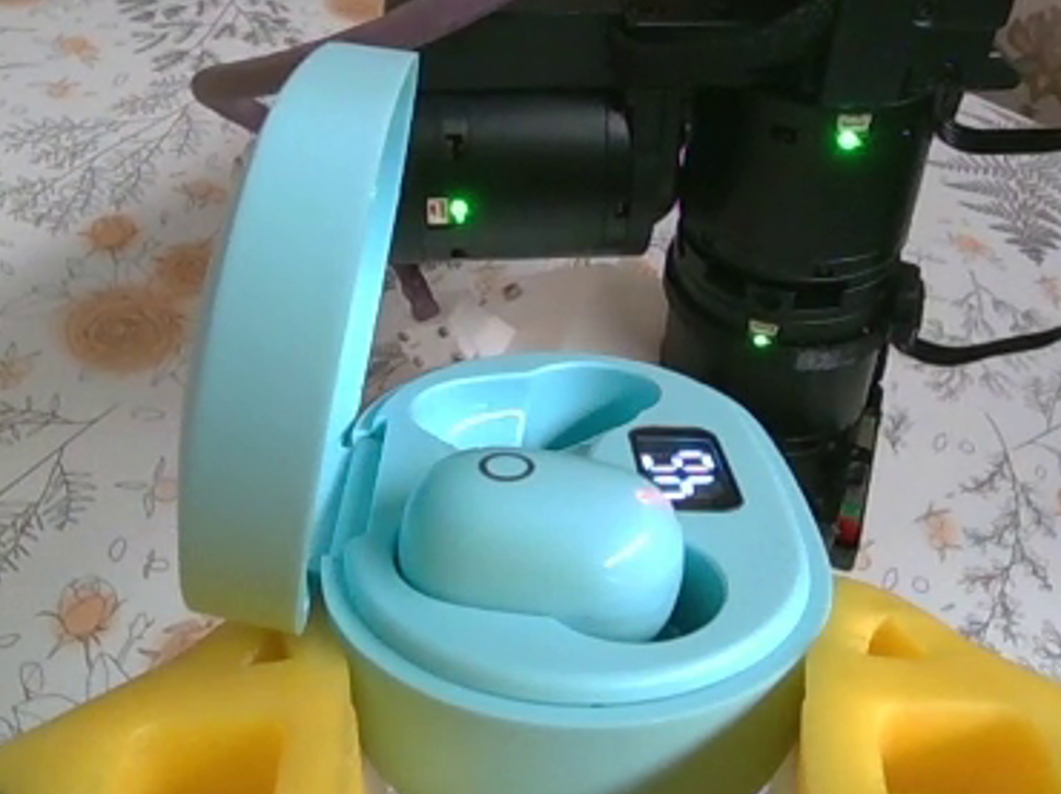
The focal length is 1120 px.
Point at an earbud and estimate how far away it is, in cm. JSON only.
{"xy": [554, 534], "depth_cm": 7.7}
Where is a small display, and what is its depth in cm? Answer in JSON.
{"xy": [681, 460], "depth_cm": 9.8}
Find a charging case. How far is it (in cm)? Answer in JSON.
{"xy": [560, 746], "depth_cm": 7.0}
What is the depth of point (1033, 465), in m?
0.45
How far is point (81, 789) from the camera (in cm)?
6.3
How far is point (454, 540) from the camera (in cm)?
7.7
